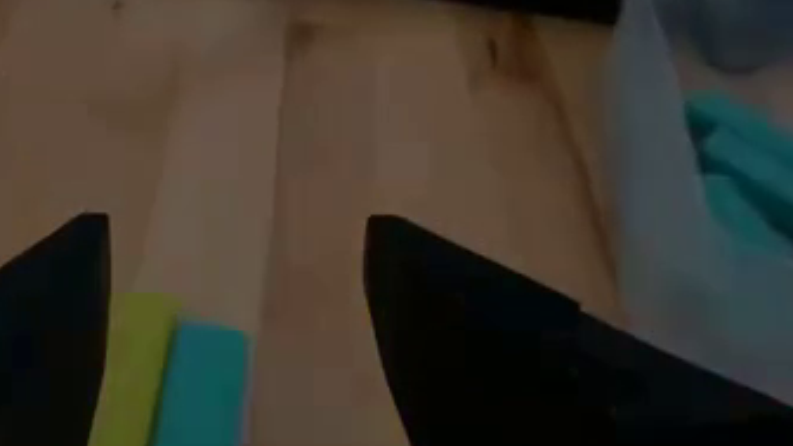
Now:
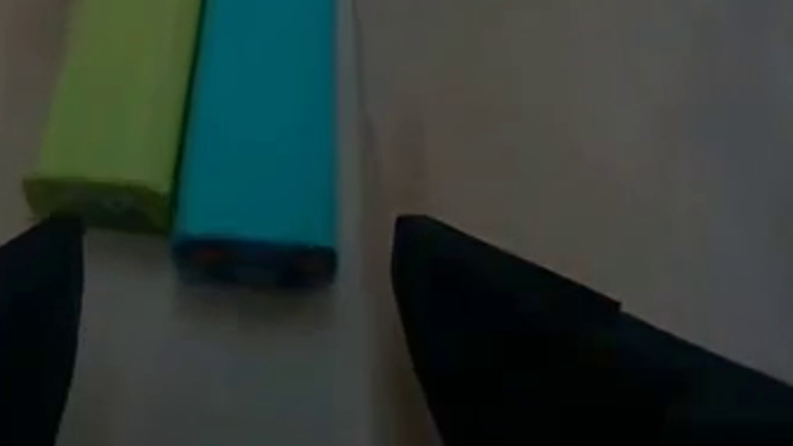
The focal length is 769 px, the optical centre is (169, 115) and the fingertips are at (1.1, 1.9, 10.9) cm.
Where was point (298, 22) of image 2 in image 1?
[218, 413]
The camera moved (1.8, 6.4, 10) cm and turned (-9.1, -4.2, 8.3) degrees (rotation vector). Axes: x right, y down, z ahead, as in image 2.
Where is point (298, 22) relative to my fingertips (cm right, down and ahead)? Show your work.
Match in image 1: (218, 413)
Lens distortion: small
Without the rotation = (218, 413) rotated by (9.1, 4.2, -8.3) degrees = (304, 268)
Shift in y = 268 - 22 = 246 px
Pixels from centre = 268 - 115 = 153 px
Depth = (focal length * move down - pixels from centre * move ahead) / shift = (769 * 6.4 - 153 * 10) / 246 = (4921.6 - 1530) / 246 = 3391.6 / 246 = 13.8 cm
Right of the camera = (x - centre x) * depth / focal length = (298 - 169) * 13.8 / 769 = 2.3 cm
Down from the camera = (y - centre y) * depth / focal length = (22 - 115) * 13.8 / 769 = -1.7 cm
Offset = (right, down, depth) - fingertips = (2.3, -1.7, 13.8) - (1.1, 1.9, 10.9) = (1.2, -3.6, 2.9) cm
Would the fingertips close on that exact spot? no
